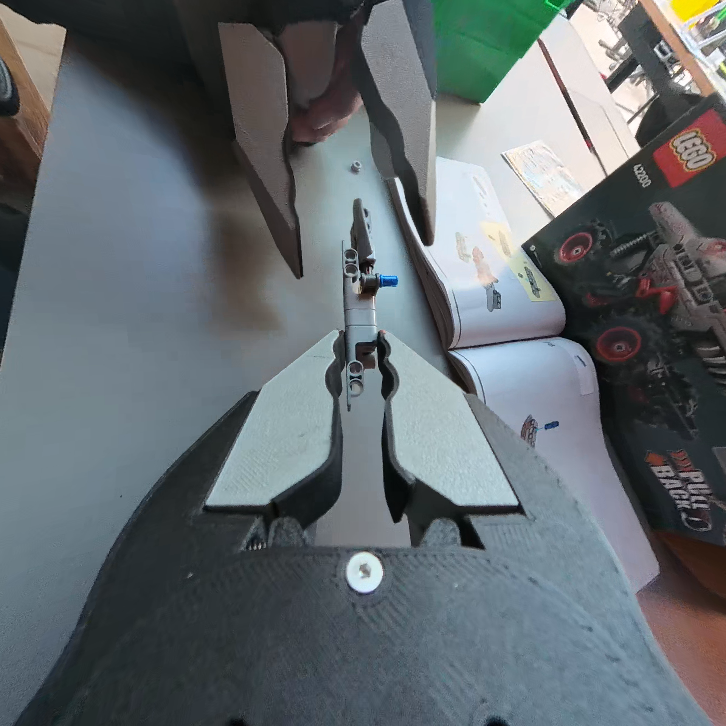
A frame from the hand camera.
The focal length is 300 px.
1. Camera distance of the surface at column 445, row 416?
3.4 inches
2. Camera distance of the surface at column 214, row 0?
4.8 inches
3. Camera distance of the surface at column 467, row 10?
10.6 inches
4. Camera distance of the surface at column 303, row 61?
6.2 inches
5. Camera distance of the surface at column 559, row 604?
1.8 inches
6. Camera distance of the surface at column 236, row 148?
5.4 inches
